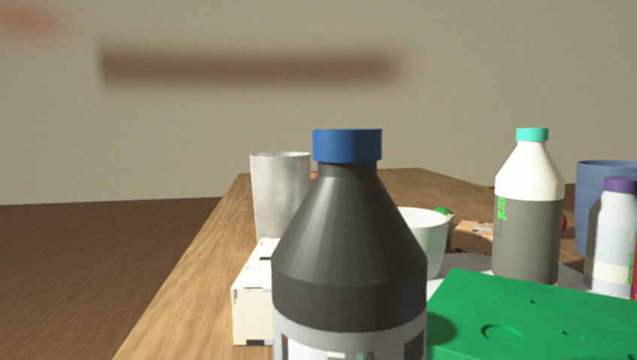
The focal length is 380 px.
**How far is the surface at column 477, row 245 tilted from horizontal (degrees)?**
approximately 90 degrees

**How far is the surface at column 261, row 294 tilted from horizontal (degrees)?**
approximately 90 degrees

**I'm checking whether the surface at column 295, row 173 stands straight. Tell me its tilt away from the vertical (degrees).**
approximately 2 degrees

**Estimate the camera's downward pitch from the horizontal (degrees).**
approximately 8 degrees

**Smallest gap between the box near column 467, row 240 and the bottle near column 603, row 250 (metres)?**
approximately 0.108 meters

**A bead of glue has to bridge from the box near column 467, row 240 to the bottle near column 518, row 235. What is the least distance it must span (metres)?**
approximately 0.069 meters

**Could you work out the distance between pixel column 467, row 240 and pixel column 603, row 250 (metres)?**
approximately 0.168 meters

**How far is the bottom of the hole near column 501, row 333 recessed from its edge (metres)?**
approximately 0.003 meters

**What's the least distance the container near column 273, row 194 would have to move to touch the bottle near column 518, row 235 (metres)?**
approximately 0.243 meters

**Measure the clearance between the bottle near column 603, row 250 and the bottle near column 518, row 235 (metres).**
approximately 0.038 meters

